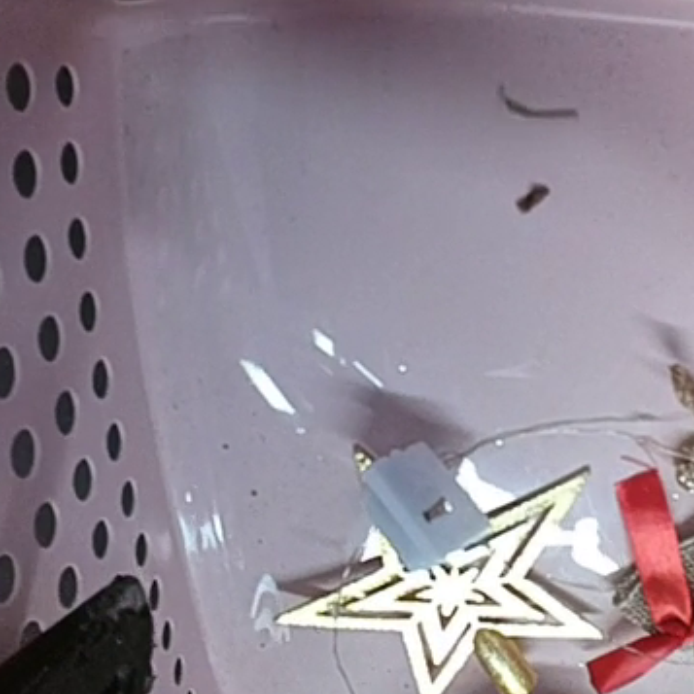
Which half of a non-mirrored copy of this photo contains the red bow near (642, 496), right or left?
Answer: Right.
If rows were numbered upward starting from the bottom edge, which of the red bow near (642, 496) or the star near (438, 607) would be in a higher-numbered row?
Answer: The red bow.
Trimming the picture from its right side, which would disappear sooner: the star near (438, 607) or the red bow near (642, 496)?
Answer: The red bow.
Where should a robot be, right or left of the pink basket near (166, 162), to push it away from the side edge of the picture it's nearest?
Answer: Left.
